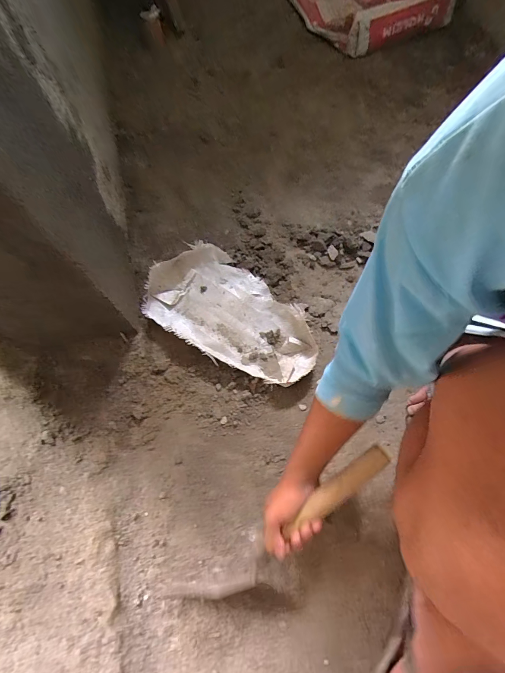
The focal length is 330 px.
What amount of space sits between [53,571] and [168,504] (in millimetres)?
213

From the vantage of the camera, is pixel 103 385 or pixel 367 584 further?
pixel 103 385

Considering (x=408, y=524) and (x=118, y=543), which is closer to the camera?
(x=408, y=524)

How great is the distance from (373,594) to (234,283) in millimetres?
631

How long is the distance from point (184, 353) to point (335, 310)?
1.174 feet

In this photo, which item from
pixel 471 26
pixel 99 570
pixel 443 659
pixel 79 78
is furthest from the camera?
pixel 471 26

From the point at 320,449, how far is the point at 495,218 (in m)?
0.383

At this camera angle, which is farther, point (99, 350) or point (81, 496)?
point (99, 350)

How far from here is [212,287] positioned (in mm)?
733

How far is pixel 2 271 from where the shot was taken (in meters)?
0.472

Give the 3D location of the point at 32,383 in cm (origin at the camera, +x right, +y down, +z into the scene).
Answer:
(-46.0, 9.8, 68.4)

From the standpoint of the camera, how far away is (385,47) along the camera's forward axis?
1.135m

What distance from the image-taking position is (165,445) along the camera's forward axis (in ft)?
2.147

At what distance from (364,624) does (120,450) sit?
0.527m

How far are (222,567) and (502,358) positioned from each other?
21.57 inches

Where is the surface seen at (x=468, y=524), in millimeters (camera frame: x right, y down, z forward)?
(147, 128, 223)

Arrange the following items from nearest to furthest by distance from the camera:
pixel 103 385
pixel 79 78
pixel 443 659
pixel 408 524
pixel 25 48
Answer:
pixel 408 524
pixel 443 659
pixel 25 48
pixel 103 385
pixel 79 78

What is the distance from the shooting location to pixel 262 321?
0.713 m

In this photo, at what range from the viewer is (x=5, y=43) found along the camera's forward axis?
1.439 ft

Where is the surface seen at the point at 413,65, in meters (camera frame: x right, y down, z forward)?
(0.569, -0.957, 1.156)

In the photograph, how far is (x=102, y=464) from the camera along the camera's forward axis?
0.631m

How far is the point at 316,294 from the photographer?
2.545ft

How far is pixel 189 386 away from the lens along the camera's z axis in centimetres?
69.5
